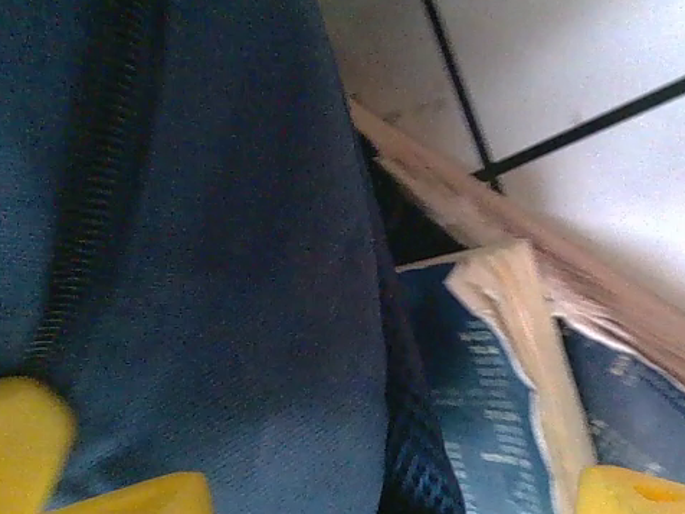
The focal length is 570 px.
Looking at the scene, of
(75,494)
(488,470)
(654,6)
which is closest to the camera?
(75,494)

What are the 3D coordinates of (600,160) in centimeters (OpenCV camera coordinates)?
(6.8, -2.5, 14.7)

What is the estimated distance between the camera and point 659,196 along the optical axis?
13.9 centimetres

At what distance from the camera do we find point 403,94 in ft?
0.601

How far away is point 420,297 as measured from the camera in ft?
0.502

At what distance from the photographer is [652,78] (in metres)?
0.136

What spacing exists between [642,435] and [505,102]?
0.098 meters

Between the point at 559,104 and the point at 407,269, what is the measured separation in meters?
0.060

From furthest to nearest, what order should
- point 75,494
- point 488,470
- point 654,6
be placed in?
point 488,470 > point 654,6 > point 75,494

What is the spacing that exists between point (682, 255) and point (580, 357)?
36mm

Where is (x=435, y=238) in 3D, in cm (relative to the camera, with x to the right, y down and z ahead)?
(2.8, -0.6, 17.1)

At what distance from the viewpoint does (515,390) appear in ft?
0.466

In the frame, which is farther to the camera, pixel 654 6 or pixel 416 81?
pixel 416 81

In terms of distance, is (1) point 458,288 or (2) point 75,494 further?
(1) point 458,288

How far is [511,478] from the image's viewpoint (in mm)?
152

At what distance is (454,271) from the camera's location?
0.143m

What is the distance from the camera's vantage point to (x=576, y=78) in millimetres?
147

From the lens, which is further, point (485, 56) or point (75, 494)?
point (485, 56)

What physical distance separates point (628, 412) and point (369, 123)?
11.6cm

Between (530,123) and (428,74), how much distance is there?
1.45 inches

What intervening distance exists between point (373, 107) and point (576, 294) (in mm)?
90

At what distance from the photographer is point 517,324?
14.0 centimetres

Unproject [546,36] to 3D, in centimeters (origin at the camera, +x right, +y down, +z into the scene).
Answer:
(5.4, -5.8, 15.1)
